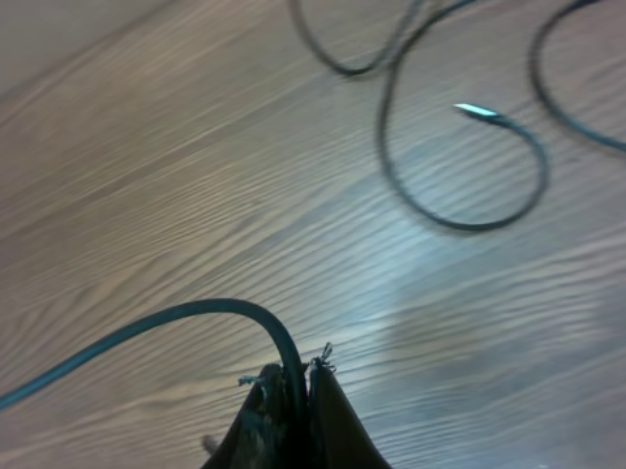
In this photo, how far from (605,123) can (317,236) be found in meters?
0.242

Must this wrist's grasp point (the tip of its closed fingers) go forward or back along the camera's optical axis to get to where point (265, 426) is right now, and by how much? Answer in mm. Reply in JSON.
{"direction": "back", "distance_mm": 30}

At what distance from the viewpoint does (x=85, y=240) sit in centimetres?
42.4

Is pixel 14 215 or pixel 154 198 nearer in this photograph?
pixel 154 198

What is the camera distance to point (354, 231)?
0.361 m

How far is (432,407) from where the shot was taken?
0.327m

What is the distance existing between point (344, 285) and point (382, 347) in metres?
0.058

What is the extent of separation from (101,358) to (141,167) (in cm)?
19.0

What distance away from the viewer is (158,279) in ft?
1.306

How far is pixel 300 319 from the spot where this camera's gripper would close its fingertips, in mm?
269

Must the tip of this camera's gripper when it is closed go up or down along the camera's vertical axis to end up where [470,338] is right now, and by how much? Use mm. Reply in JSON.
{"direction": "down", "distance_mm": 46}

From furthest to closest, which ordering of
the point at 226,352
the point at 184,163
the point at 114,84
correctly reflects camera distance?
the point at 114,84 > the point at 184,163 > the point at 226,352

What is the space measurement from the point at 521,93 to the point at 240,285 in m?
0.286

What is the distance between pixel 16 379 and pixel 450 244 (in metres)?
0.440

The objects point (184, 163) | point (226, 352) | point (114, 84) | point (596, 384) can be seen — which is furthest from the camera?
point (114, 84)

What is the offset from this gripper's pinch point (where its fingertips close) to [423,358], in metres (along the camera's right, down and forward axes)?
(0.088, 0.063, 0.238)

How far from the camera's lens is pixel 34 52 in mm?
442

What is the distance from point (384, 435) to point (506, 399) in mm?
97

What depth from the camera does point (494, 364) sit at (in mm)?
321

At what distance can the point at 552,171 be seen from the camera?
0.330 metres

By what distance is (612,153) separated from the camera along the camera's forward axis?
32.2 cm

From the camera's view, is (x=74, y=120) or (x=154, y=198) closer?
(x=154, y=198)

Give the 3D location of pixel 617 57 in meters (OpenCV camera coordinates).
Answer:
(0.239, -0.139, 0.331)

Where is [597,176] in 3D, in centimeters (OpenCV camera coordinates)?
(21.7, -4.4, 32.2)

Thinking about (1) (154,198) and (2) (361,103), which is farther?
(1) (154,198)

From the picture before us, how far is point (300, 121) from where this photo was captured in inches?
15.23

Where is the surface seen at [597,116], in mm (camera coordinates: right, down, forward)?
(221, -92, 328)
